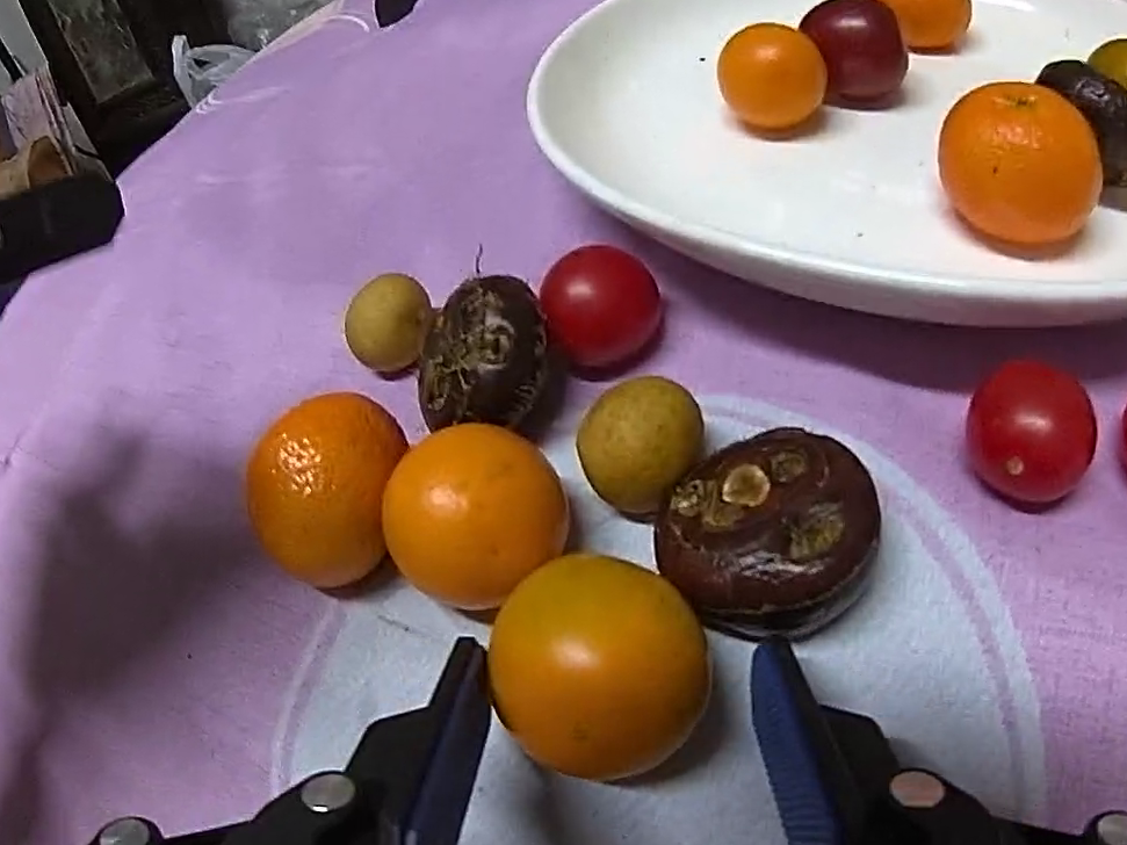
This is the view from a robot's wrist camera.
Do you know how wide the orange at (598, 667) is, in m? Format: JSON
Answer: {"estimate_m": 0.037}
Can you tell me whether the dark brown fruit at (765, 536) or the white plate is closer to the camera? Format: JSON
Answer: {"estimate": "dark brown fruit"}
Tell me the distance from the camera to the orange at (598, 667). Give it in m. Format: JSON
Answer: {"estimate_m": 0.104}
